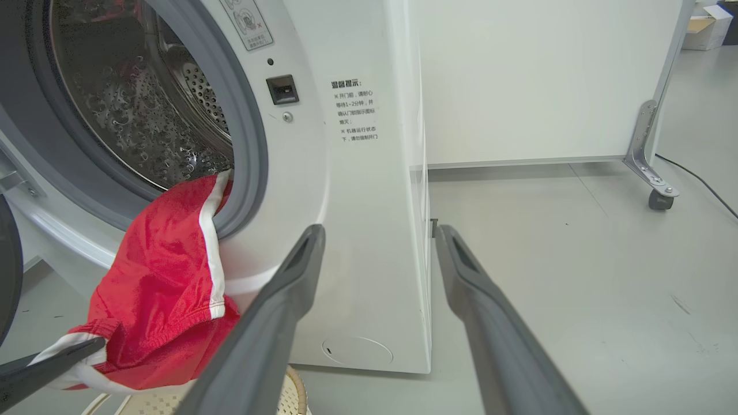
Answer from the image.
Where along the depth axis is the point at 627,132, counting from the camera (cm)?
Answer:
70.2 cm
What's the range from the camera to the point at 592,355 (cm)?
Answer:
42.3 cm
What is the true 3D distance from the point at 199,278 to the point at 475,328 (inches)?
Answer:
12.6 in
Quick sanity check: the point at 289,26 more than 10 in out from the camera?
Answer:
no
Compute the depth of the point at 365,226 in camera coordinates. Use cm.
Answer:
25.9 cm
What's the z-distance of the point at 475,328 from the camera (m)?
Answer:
0.072 m
